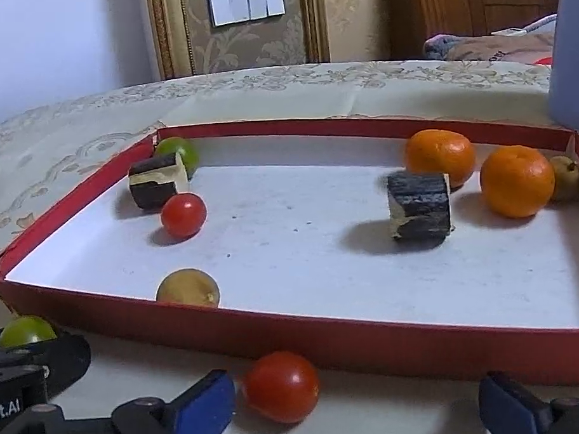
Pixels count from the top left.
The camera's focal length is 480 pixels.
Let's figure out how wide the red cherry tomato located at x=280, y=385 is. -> 25 mm
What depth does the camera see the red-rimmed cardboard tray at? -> 208 mm
